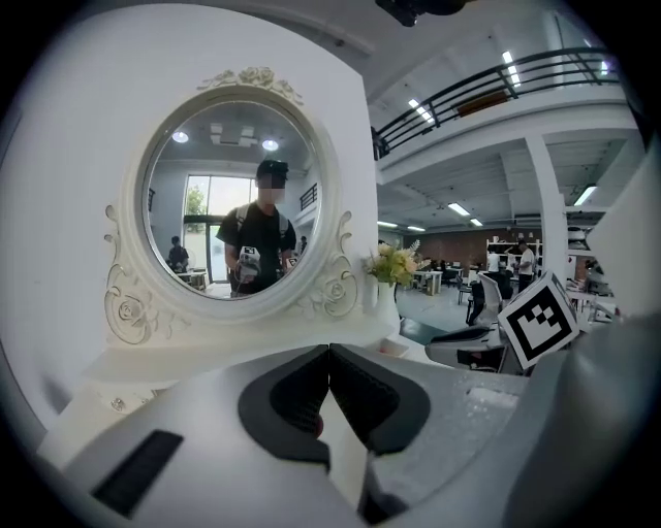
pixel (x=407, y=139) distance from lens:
220.4 cm
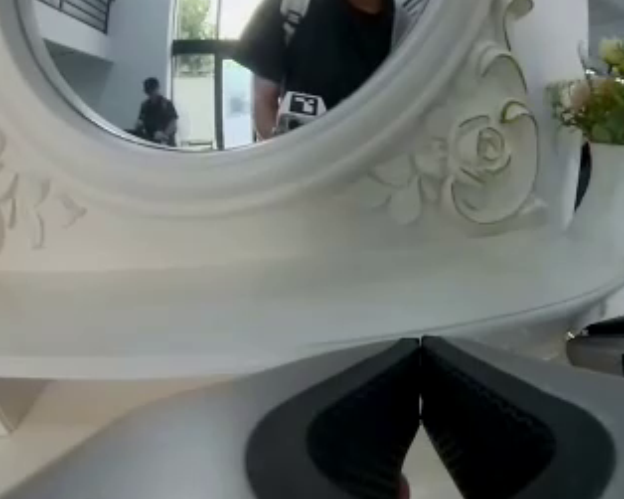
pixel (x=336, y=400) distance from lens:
7.4 cm
